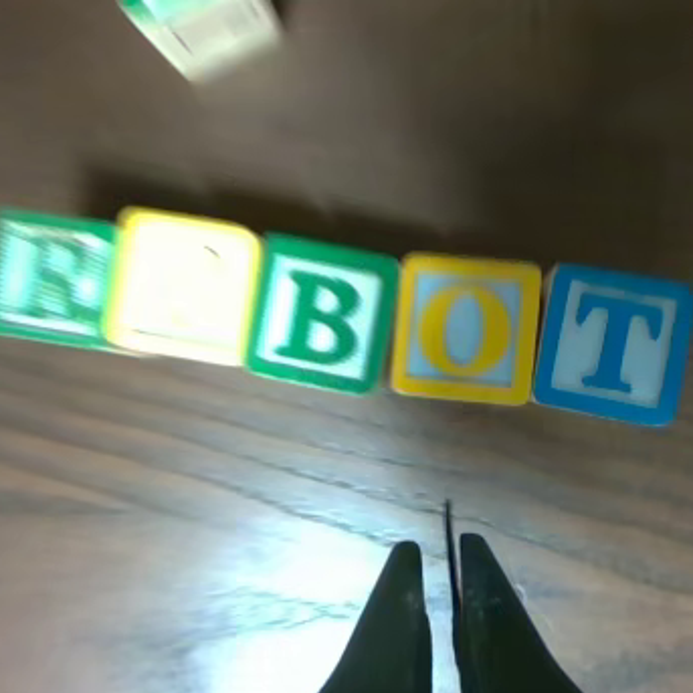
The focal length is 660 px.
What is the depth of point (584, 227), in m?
0.17
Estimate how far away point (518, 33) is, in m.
0.17
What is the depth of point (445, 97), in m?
0.17
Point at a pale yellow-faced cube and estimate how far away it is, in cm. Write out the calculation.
Position in the image: (180, 306)
Opposite edges: (172, 354), (194, 217)
Size in the image = √((194 - 172)² + (354 - 217)²) = 139 px
Physical size ≈ 3.0 cm
Depth = focal length · physical size / size in the image = 660 · 3.0 / 139 = 14.2 cm
